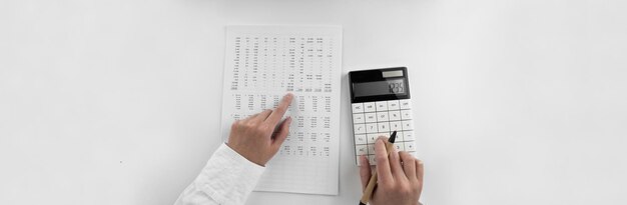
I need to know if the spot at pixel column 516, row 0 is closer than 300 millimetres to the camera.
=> No
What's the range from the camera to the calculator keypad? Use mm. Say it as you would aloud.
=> Six hundred eighty millimetres
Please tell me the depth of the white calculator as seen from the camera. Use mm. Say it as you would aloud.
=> Six hundred seventy-nine millimetres
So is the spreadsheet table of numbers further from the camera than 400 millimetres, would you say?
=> Yes
